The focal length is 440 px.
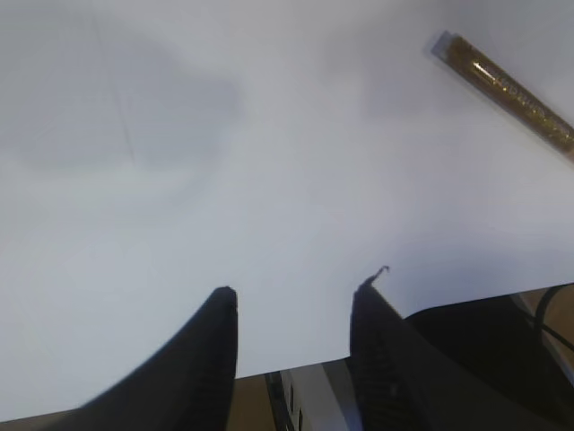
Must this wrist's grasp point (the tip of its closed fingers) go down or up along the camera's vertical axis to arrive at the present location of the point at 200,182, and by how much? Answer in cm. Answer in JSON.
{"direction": "up", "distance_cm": 4.2}

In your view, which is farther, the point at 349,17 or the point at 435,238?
the point at 435,238

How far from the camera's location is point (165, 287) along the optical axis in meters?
0.26

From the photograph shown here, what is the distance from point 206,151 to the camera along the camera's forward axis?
247 millimetres

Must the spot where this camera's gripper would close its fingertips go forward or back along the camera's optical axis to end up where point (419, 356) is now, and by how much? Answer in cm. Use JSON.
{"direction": "back", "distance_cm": 3.8}

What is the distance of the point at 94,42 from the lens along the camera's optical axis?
227 mm

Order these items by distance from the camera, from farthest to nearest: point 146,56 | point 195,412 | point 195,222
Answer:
point 195,222 > point 146,56 > point 195,412

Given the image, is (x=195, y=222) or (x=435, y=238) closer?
(x=195, y=222)

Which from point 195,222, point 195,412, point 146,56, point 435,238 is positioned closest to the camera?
point 195,412

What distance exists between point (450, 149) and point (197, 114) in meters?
0.15

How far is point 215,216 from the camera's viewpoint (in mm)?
256

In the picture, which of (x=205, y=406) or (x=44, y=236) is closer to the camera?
(x=205, y=406)

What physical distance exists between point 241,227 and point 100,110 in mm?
99

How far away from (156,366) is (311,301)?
203mm

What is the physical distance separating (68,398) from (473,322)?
262 mm

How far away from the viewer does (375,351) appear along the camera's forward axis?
9.4cm

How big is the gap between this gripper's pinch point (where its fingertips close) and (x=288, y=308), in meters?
0.16

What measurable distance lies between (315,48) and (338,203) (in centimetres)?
8.9

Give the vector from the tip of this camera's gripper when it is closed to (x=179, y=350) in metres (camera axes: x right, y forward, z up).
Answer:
(-0.023, -0.035, 0.003)

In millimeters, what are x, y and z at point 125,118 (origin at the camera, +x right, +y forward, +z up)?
(-87, 237, 44)

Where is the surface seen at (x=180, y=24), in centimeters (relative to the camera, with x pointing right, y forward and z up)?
(-5.5, 23.0, 9.1)

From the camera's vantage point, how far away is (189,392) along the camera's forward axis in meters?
0.07

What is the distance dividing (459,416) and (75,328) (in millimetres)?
252

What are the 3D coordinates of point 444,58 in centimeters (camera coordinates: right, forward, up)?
(8.7, 24.6, 7.8)

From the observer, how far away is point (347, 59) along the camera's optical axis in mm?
244

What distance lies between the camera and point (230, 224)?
259mm

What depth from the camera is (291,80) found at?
24.3 centimetres
